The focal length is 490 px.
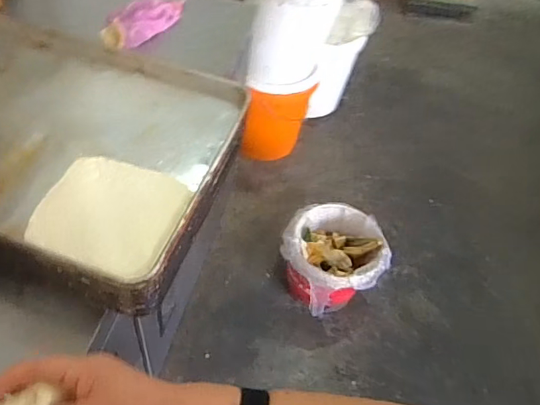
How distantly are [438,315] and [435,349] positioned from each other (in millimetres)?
134

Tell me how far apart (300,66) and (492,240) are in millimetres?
909

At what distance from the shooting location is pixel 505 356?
1.703 m

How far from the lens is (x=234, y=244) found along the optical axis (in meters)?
1.695

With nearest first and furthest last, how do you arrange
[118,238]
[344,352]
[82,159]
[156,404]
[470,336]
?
[156,404], [118,238], [82,159], [344,352], [470,336]

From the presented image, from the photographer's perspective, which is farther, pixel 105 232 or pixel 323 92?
pixel 323 92

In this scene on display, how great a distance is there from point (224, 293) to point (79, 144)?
95.4cm

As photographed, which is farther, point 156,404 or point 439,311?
point 439,311

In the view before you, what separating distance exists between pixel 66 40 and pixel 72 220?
0.397m

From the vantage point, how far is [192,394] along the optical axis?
13.49 inches

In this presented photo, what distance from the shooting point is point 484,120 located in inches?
86.00

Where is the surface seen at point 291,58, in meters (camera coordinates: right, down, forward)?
(0.053, -0.456, 1.653)

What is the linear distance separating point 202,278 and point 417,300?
71.4cm

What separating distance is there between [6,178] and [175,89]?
0.313 m

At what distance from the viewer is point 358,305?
64.62 inches

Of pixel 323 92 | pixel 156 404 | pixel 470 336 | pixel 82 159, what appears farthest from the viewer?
pixel 323 92

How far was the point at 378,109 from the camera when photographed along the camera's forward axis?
2.215 meters

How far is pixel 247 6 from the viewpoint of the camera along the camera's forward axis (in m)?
1.181

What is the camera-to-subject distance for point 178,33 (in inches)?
47.52

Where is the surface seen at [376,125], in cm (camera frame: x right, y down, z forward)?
(41.4, -30.7, 215.7)

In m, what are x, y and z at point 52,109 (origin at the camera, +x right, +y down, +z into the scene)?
(-0.353, -0.151, 0.757)

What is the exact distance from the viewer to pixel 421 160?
2036 mm

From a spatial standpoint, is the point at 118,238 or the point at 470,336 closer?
the point at 118,238
